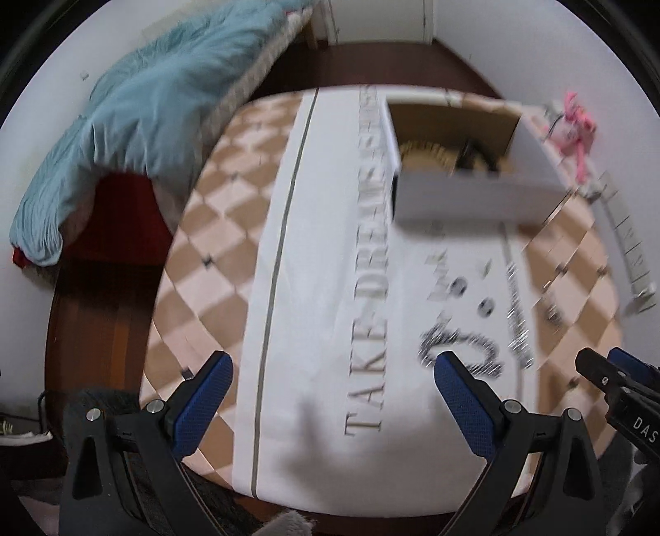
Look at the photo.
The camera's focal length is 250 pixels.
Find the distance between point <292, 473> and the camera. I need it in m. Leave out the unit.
0.165

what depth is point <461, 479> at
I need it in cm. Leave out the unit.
14.0

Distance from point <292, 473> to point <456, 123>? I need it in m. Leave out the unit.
0.390

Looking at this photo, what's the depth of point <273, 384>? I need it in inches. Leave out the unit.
7.7

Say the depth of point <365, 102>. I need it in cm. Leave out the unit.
32.2

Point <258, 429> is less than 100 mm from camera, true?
No

